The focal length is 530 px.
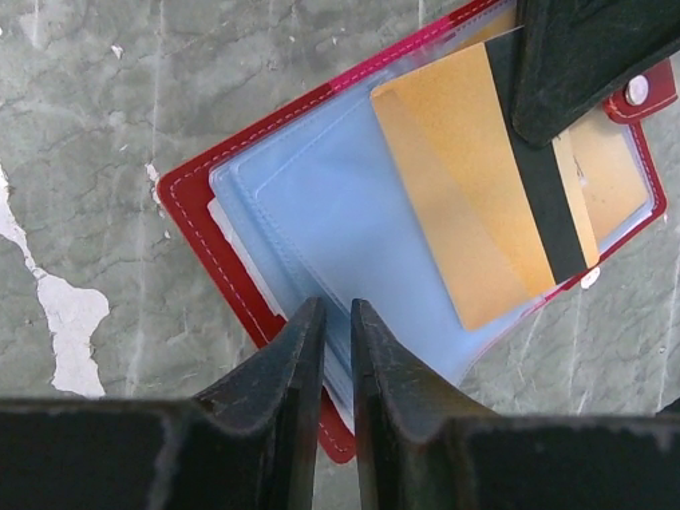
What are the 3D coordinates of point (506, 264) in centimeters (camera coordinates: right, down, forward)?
(5.5, 0.3, 17.1)

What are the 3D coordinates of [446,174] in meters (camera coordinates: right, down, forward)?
(0.032, -0.024, 0.159)

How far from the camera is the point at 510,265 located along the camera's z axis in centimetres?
17.2

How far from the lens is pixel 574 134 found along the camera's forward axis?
0.565 ft

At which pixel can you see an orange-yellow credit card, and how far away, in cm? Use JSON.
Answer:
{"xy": [463, 201], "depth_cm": 16.2}

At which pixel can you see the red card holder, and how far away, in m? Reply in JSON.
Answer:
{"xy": [202, 248], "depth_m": 0.144}

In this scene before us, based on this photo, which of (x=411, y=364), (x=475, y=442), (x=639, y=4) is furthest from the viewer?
(x=639, y=4)

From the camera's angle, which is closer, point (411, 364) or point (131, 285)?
point (411, 364)

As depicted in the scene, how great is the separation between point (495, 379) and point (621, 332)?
61 millimetres

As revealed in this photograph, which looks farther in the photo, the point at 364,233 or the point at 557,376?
the point at 557,376

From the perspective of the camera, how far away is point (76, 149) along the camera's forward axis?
134 mm

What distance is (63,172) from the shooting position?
0.438ft

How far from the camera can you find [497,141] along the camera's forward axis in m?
0.157

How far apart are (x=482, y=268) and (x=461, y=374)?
0.037 metres

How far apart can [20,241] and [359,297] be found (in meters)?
0.091

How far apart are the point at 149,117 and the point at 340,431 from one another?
0.108 metres

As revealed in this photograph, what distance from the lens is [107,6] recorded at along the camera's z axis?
0.431 feet

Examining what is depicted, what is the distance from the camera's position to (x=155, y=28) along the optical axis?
13.6 centimetres

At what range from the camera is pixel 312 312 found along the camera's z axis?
12.8cm
